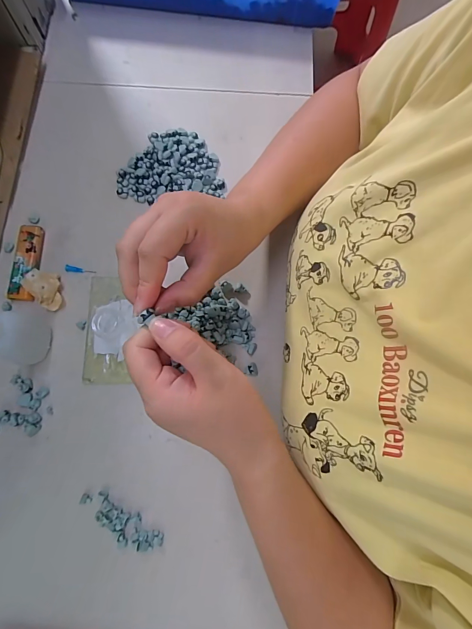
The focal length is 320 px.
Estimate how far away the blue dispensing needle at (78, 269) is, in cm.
33.4
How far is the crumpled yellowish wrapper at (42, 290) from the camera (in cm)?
31.9
